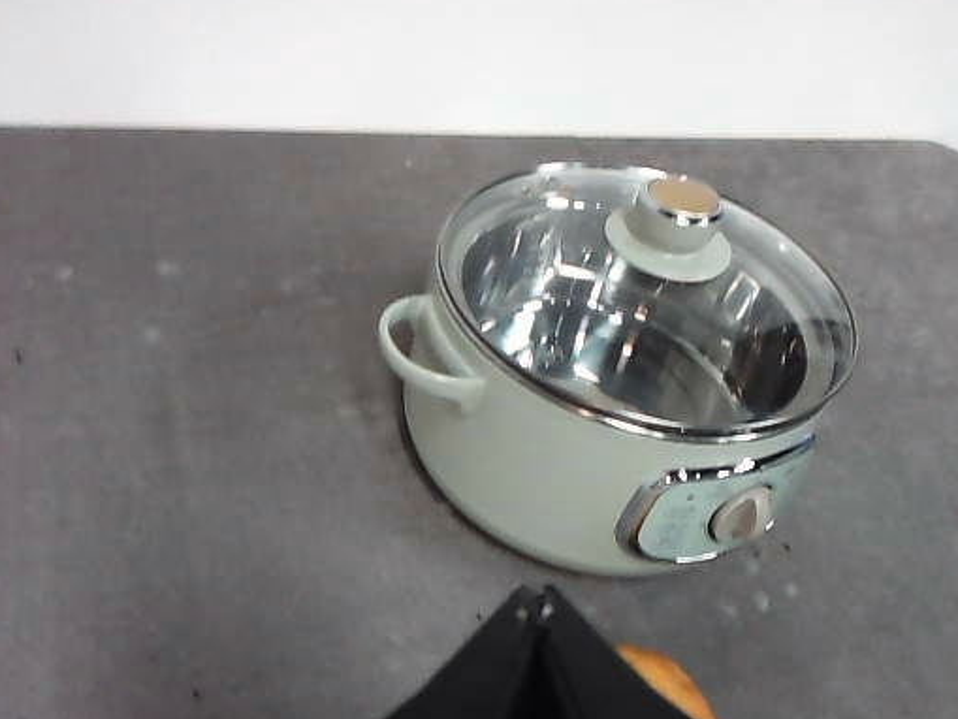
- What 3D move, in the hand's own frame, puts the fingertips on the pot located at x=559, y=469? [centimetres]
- 1.2 cm to the right, then 9.0 cm down, then 27.8 cm forward
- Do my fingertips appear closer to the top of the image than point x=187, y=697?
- Yep
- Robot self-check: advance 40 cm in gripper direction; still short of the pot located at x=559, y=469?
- Nope
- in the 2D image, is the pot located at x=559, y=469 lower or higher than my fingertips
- Higher
